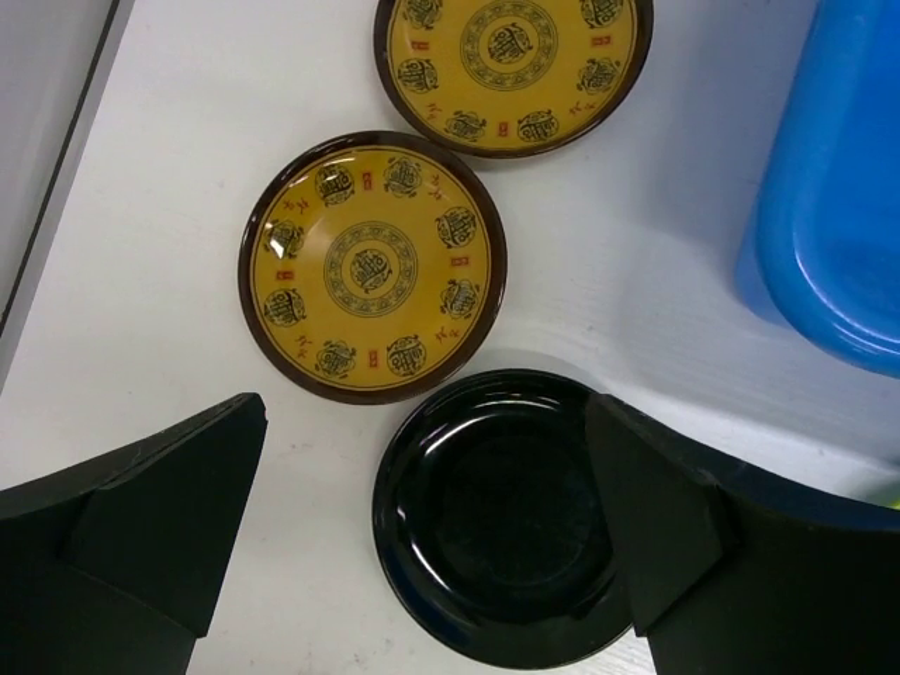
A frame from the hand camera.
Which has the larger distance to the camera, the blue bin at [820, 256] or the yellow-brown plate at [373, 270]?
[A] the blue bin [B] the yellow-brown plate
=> B
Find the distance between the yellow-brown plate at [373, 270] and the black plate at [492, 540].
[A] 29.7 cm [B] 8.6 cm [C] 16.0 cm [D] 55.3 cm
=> C
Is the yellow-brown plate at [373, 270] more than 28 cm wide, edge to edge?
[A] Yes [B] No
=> B
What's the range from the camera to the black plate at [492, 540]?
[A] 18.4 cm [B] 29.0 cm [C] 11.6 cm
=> B
